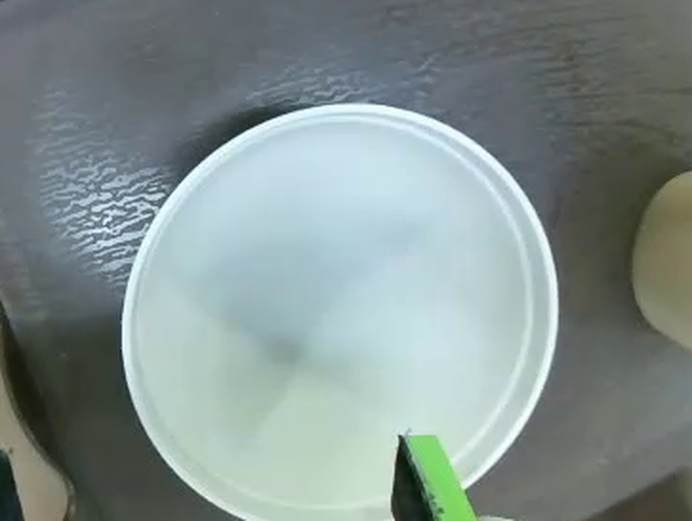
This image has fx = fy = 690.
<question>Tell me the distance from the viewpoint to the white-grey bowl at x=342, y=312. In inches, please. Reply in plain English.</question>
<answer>Approximately 8.4in.</answer>
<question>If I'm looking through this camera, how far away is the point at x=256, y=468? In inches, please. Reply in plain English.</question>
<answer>Around 7.4in.</answer>
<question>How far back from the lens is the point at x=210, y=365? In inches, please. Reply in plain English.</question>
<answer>8.0in, roughly.</answer>
